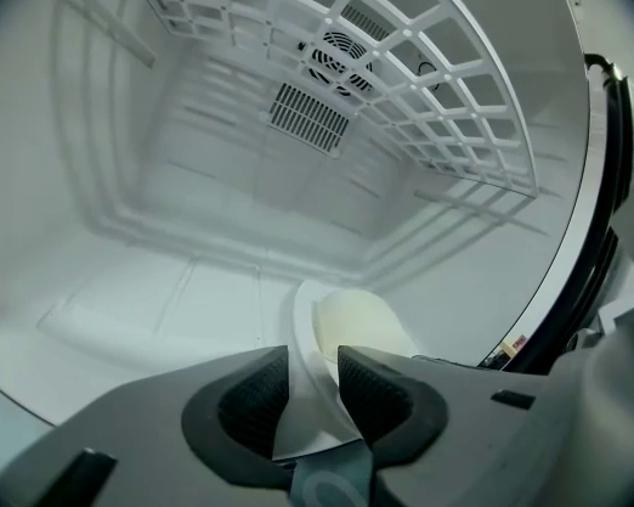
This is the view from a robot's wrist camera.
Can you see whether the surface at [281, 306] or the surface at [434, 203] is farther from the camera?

the surface at [434, 203]

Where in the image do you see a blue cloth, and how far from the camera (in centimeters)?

I'd need a view that shows the blue cloth, and this one doesn't.

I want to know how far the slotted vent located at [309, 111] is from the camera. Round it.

18 centimeters

